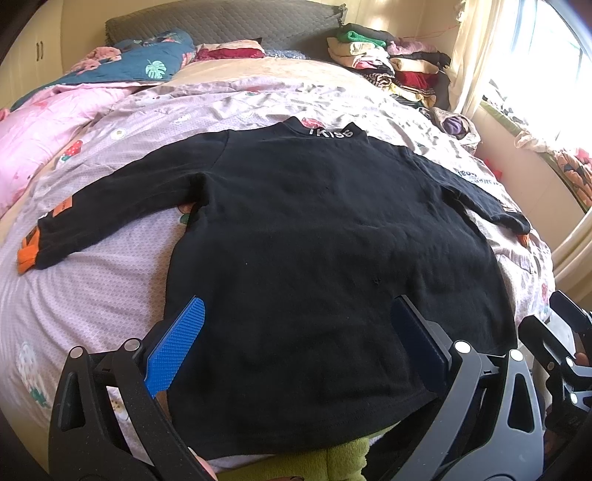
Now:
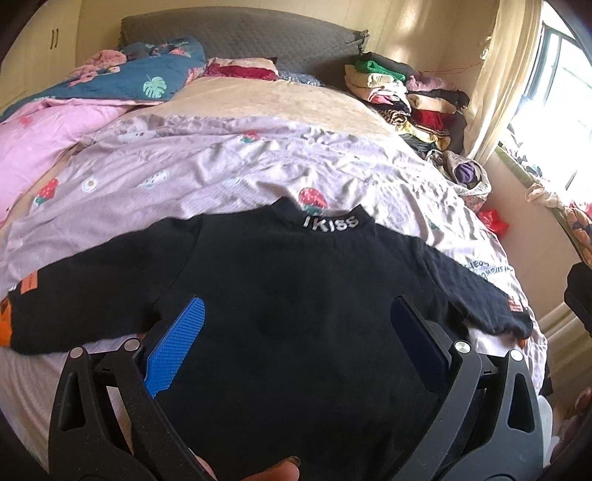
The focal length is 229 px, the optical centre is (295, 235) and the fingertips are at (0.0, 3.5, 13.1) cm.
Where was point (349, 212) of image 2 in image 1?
[344, 128]
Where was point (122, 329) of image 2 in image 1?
[162, 204]
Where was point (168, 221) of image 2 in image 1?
[201, 135]
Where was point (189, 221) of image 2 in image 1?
[218, 133]
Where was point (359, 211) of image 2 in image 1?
[352, 126]
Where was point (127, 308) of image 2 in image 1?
[168, 189]
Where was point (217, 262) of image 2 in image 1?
[245, 153]
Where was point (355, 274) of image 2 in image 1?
[355, 161]
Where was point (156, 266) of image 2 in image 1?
[193, 161]
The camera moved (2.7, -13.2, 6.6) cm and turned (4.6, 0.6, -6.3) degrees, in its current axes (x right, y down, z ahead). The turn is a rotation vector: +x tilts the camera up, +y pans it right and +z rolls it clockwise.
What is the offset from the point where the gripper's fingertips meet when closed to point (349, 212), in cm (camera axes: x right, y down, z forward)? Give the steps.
In image 1: (344, 128)
Lens distortion: too large to triangulate
Depth ≈ 36.7 cm
Right of the camera ≈ 8.9 cm
Down from the camera ≈ -3.8 cm
From the fingertips = (right, down, depth) - fingertips = (8.9, -3.8, 36.7) - (0.0, 3.5, 13.1) = (8.9, -7.3, 23.6) cm
Between the fingers? no
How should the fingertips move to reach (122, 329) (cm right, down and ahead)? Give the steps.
In image 1: (162, 204)
Lens distortion: too large to triangulate
Depth ≈ 16.7 cm
Right of the camera ≈ -17.6 cm
Down from the camera ≈ 9.5 cm
From the fingertips = (right, down, depth) - fingertips = (-17.6, 9.5, 16.7) - (0.0, 3.5, 13.1) = (-17.6, 6.0, 3.6) cm
Between the fingers? no
